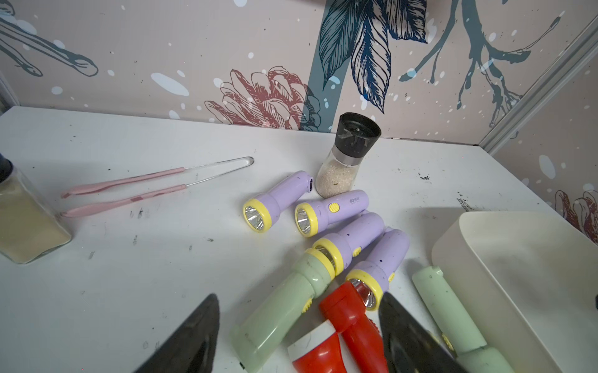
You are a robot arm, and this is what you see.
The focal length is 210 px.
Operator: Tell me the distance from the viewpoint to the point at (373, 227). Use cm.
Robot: 30.2
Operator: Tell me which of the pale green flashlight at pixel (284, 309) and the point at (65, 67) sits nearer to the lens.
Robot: pale green flashlight at pixel (284, 309)
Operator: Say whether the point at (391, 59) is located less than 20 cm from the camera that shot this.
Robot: no
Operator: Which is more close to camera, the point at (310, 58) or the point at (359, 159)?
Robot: point at (359, 159)
